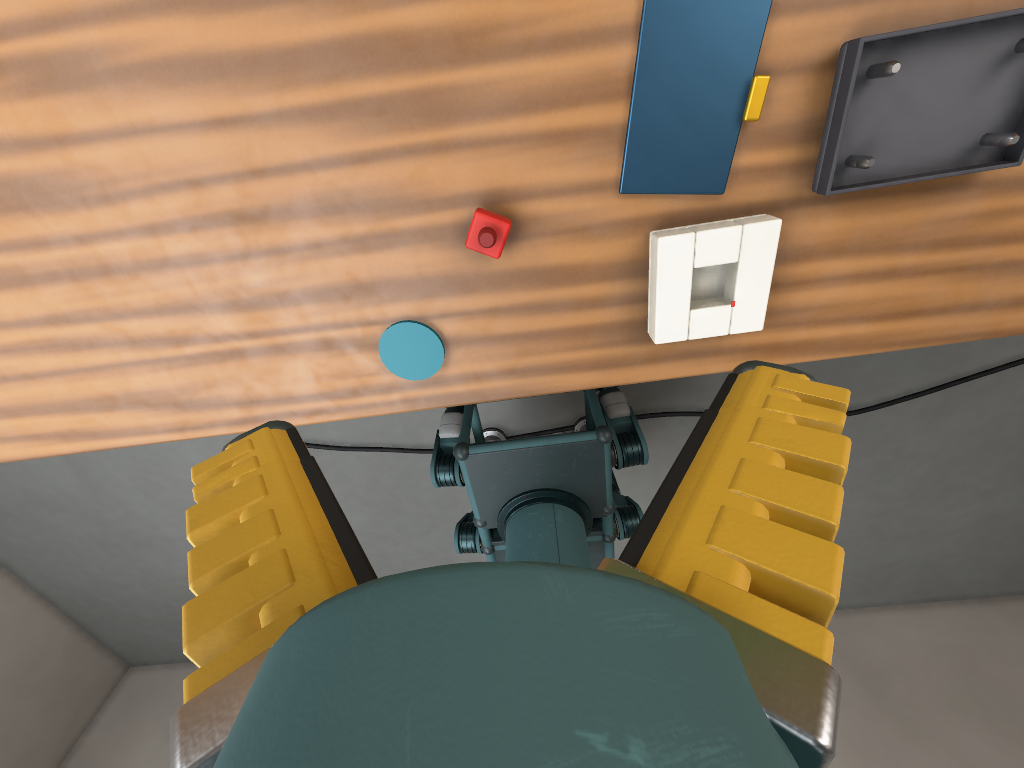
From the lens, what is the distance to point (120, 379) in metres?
0.404

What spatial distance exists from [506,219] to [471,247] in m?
0.034

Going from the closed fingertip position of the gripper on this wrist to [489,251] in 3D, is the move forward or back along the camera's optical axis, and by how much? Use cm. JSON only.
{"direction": "forward", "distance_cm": 20.3}

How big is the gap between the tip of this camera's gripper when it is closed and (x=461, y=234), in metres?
0.258

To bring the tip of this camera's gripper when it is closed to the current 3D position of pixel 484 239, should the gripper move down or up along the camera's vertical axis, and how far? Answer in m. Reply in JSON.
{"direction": "up", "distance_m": 0.120}

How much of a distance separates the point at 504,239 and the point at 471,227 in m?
0.026

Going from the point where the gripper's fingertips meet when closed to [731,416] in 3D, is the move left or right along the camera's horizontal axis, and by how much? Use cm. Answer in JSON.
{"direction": "right", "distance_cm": 4.5}

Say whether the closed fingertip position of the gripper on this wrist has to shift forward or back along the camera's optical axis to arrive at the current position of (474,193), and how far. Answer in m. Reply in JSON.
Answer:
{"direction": "forward", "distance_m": 0.200}

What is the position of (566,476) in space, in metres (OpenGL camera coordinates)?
(0.105, -0.177, -0.799)

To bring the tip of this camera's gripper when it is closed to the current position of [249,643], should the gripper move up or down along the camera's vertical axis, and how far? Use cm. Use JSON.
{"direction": "down", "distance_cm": 2.2}

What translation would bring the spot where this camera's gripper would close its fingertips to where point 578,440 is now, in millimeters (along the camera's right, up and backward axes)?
(121, -88, -638)

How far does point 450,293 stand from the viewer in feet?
1.177

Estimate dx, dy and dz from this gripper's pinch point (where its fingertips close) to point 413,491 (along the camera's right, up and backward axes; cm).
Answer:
(-35.8, -37.6, -139.6)

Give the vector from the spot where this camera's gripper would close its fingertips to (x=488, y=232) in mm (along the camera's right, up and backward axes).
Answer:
(-17, 125, -185)

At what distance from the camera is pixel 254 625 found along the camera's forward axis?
0.064 meters

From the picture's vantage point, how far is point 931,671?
1.665 meters

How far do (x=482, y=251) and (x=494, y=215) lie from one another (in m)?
0.028

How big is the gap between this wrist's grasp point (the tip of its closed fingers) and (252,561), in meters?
0.066

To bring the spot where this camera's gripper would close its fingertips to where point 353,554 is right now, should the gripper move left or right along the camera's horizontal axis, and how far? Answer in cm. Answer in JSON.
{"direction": "left", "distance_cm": 2.7}

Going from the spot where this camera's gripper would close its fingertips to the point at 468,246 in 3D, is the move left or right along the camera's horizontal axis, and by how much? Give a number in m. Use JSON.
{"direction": "left", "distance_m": 0.033}
